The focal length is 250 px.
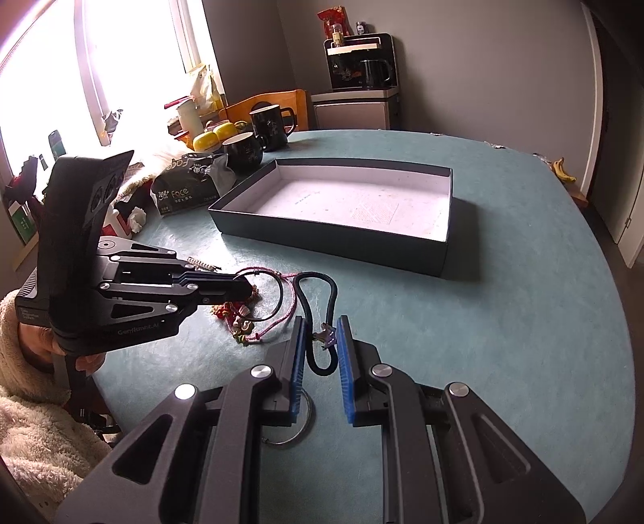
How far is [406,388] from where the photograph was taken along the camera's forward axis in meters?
0.065

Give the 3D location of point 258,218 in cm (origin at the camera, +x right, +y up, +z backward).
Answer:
(-6.6, 5.1, -26.7)

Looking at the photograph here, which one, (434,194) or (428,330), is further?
(434,194)

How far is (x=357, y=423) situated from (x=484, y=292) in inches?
7.34

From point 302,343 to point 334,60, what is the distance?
5.169ft

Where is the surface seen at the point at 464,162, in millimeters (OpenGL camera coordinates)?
(280, 195, -385)

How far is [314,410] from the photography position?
0.147 meters

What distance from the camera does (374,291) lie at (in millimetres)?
213

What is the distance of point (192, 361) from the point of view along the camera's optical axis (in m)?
0.188

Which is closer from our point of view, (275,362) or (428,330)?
(275,362)

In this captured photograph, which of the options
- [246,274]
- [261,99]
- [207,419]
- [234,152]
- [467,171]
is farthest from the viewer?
[261,99]

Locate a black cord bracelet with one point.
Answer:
(317, 282)

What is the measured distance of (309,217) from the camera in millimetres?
313

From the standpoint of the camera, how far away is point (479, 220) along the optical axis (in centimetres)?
25.7

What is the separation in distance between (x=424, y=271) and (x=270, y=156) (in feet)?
1.595

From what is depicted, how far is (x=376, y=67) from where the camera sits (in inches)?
37.94

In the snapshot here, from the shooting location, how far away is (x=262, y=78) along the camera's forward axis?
3.617ft

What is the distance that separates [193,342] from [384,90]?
121.8 centimetres
